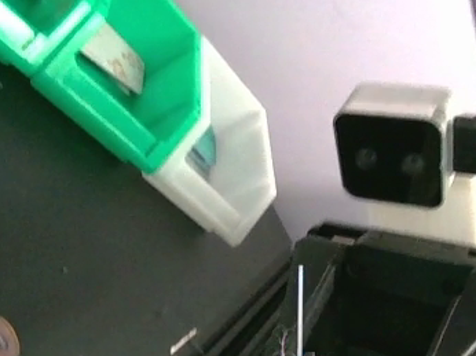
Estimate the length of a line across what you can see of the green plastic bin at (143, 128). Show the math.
True size ~ 12.3 cm
Edges: (86, 20), (204, 119)
Size in the image = sqrt((204 - 86)**2 + (119 - 20)**2) = 154 px
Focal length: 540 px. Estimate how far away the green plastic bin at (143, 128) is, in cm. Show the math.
Depth = focal length * true size / size in the image = 540 * 12.3 / 154 = 43.1 cm
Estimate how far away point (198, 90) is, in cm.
48.4
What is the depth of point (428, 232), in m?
0.249
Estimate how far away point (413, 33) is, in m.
0.720
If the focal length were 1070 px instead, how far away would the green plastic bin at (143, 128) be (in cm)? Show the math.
Depth = focal length * true size / size in the image = 1070 * 12.3 / 154 = 85.5 cm
